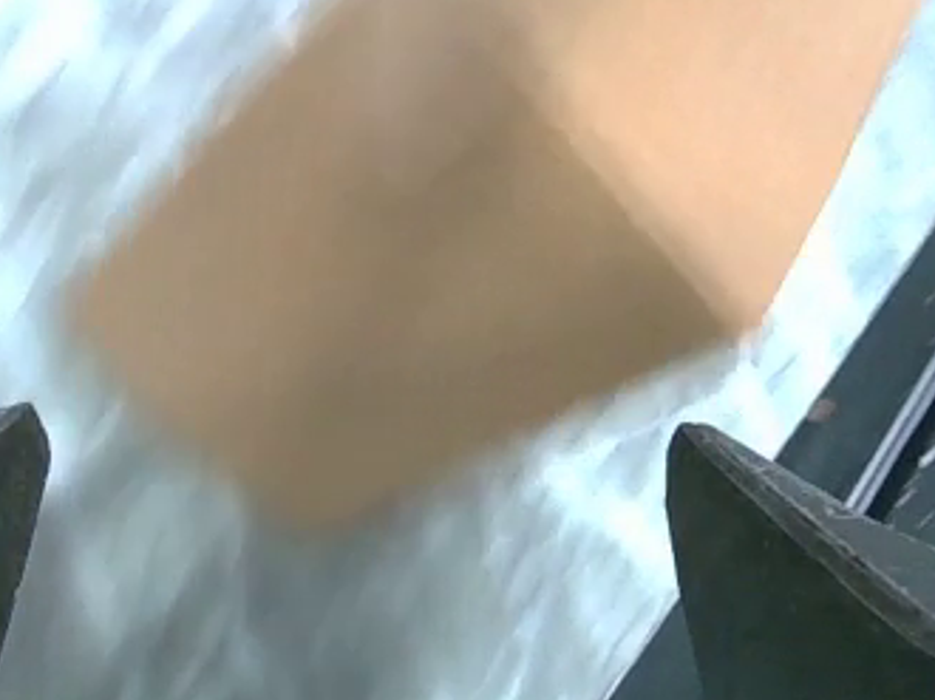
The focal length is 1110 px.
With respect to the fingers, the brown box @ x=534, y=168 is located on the right.
